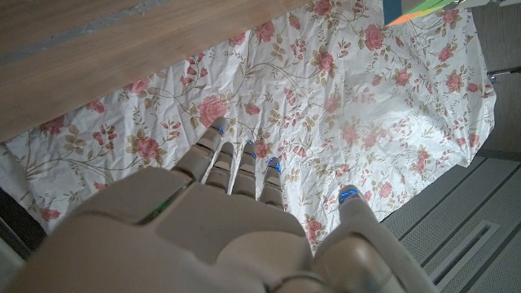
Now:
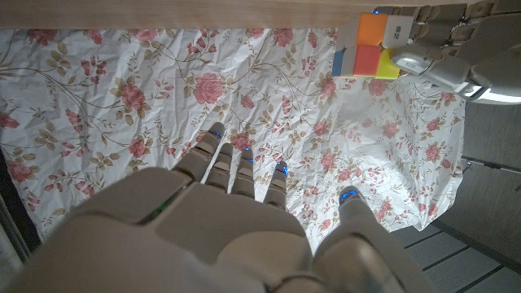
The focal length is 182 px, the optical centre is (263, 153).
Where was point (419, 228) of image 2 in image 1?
[465, 163]
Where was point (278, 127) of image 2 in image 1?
[290, 120]
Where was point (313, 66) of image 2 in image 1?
[303, 47]
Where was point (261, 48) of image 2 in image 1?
[248, 52]
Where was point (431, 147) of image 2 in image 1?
[451, 77]
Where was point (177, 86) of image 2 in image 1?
[184, 121]
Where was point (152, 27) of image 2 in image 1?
[143, 76]
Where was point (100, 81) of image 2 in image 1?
[115, 145]
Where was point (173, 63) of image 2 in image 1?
[173, 100]
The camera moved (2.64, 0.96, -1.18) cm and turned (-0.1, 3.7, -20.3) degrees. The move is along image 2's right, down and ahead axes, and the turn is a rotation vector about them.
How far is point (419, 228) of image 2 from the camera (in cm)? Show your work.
Same point in image 1: (465, 163)
Lens distortion: small, but non-square pixels can throw off triangulation
Depth by eye ~ 94.0 cm
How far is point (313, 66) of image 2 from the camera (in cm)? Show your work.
Same point in image 1: (303, 47)
Lens distortion: small, but non-square pixels can throw off triangulation
Depth by eye ~ 58.1 cm
